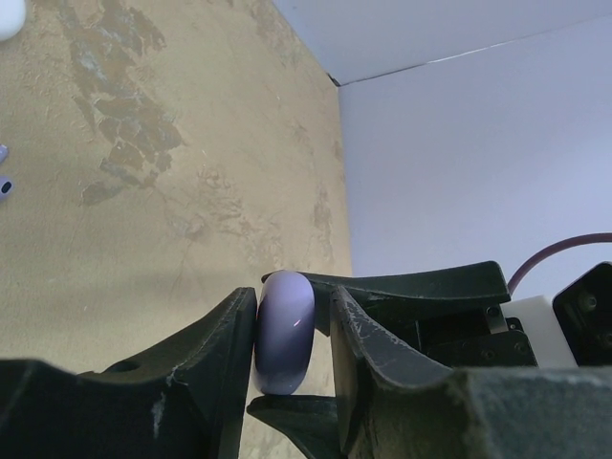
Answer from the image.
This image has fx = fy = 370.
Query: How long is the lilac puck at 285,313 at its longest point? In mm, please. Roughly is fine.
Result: Looks like 45 millimeters.
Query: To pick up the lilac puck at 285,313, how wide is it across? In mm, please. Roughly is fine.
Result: 20 millimeters, roughly.
